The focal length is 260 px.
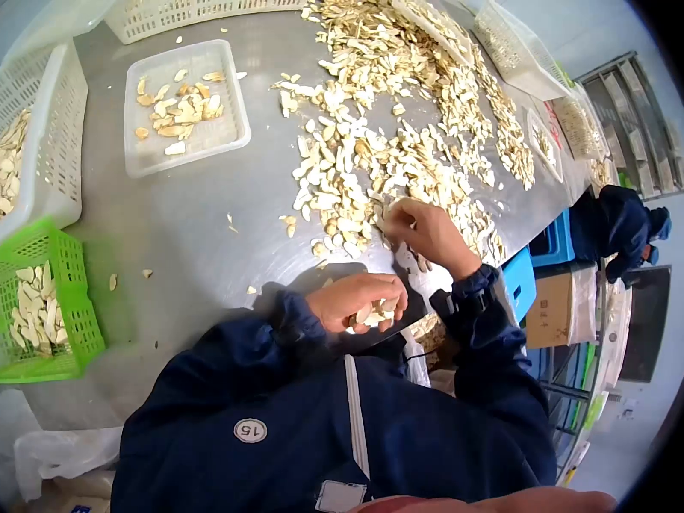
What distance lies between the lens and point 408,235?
0.38 metres

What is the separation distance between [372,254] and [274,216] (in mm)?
168

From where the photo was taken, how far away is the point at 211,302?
0.34 metres

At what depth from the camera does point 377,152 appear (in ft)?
1.46

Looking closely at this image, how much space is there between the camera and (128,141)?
27.7 cm

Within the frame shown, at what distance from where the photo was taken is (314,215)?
401mm

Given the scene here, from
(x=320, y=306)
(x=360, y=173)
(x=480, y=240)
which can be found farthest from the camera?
(x=480, y=240)

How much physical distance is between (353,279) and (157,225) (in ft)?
0.98

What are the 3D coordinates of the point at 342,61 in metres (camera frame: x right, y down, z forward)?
(0.014, -0.401, 0.436)

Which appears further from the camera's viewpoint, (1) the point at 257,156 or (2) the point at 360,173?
(2) the point at 360,173

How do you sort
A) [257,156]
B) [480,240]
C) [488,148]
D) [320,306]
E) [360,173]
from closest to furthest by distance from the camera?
[320,306], [257,156], [360,173], [480,240], [488,148]

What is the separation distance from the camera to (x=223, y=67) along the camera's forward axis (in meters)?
0.35

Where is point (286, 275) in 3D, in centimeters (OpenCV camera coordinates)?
(-8.1, 2.8, 38.0)

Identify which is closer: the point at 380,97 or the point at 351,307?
the point at 351,307

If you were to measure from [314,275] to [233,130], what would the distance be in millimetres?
265

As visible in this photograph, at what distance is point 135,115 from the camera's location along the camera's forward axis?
285 millimetres

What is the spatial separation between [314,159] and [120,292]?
38.4cm

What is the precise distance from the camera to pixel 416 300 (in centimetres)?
45.8

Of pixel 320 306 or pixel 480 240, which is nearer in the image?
pixel 320 306

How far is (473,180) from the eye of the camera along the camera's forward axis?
535 millimetres

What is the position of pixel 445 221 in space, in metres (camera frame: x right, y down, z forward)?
(0.152, -0.049, 0.360)

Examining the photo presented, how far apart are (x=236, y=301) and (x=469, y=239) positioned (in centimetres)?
44.7

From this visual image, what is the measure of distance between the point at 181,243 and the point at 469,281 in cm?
42.0
